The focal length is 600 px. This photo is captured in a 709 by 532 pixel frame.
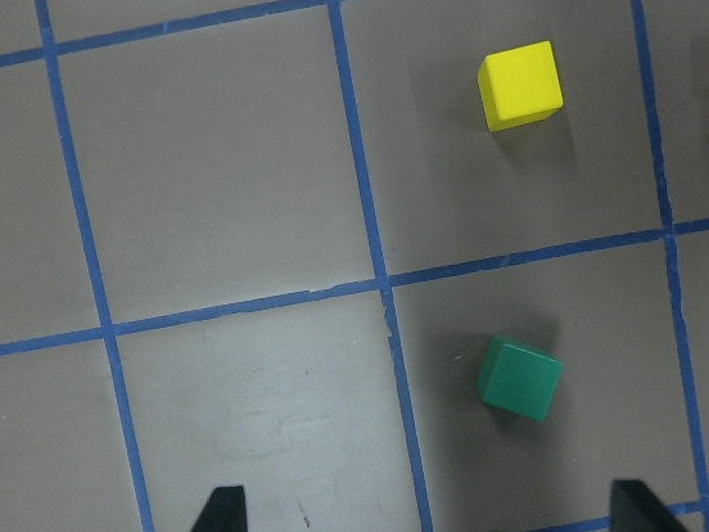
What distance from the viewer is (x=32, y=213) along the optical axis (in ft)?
1.69

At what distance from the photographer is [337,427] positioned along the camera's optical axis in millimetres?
511

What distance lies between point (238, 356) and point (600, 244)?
0.32 meters

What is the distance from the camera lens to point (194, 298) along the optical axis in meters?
0.51

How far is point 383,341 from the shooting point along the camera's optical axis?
50.5 centimetres

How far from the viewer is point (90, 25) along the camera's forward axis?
1.661 feet

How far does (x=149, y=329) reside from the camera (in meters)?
0.52

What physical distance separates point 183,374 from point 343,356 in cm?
13.9

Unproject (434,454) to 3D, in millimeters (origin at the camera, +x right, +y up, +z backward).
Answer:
(69, -162, -507)

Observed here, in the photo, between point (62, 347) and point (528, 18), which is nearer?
point (528, 18)

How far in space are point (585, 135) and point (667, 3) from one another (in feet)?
0.41

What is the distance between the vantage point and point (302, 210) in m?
0.50

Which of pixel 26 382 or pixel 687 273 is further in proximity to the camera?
pixel 26 382

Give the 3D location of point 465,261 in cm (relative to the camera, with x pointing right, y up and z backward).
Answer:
(9.4, 0.4, -49.9)

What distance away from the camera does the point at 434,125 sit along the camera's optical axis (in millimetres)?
495

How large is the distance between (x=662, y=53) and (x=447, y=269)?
0.815 ft

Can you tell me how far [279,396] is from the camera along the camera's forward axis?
0.51m

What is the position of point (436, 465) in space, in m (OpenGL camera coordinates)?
(0.070, -0.173, -0.508)

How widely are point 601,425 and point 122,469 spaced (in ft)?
1.36

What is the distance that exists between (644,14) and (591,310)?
0.25m
